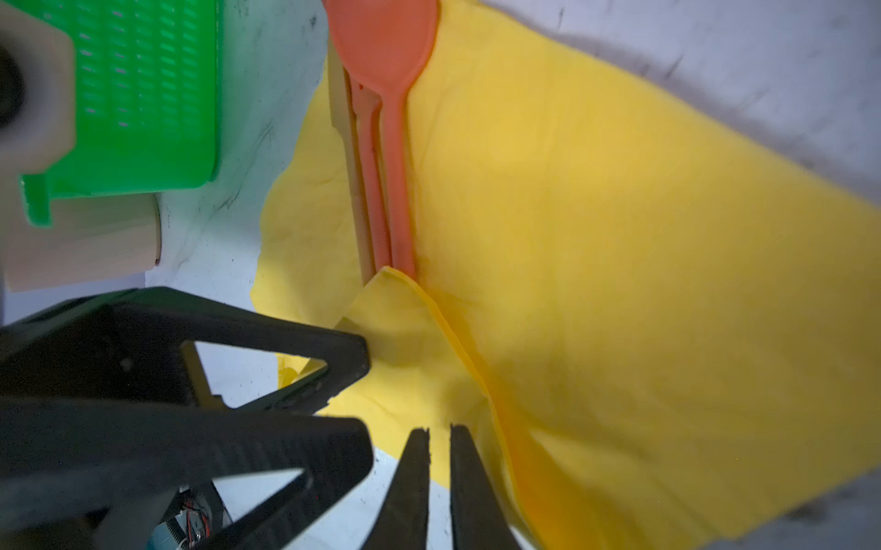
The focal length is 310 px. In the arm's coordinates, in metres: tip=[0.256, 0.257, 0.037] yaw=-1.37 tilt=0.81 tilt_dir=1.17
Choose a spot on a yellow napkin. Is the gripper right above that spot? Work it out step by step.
Yellow napkin: at (640, 317)
Spot straight below the gripper: (431, 442)
Error right in the image ≈ 0.051 m
Error up in the image ≈ 0.041 m
Image right, in the arm's axes = (cos(yaw), sin(yaw)) = (cos(-1.37), sin(-1.37)) = (0.199, -0.980)
Image up, in the arm's axes = (-sin(yaw), cos(yaw)) = (0.980, 0.199)
Move = error right · image right + error up · image up = 0.051 · (0.199, -0.980) + 0.041 · (0.980, 0.199) = (0.050, -0.042) m
Goal = tip + move = (0.256, 0.257) + (0.050, -0.042) = (0.306, 0.215) m
Length of the move = √(0.050² + (-0.042)²) = 0.065 m
Lined up (within 0.02 m)? 0.065 ≥ 0.02, so no
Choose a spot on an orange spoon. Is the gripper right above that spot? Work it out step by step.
Orange spoon: at (383, 33)
Spot straight below the gripper: (431, 442)
Error right in the image ≈ -0.024 m
Error up in the image ≈ 0.125 m
Image right, in the arm's axes = (cos(yaw), sin(yaw)) = (cos(-1.37), sin(-1.37)) = (0.199, -0.980)
Image up, in the arm's axes = (-sin(yaw), cos(yaw)) = (0.980, 0.199)
Move = error right · image right + error up · image up = -0.024 · (0.199, -0.980) + 0.125 · (0.980, 0.199) = (0.118, 0.048) m
Goal = tip + move = (0.256, 0.257) + (0.118, 0.048) = (0.374, 0.305) m
Length of the move = √(0.118² + 0.048²) = 0.127 m
Lined up (within 0.02 m)? 0.127 ≥ 0.02, so no
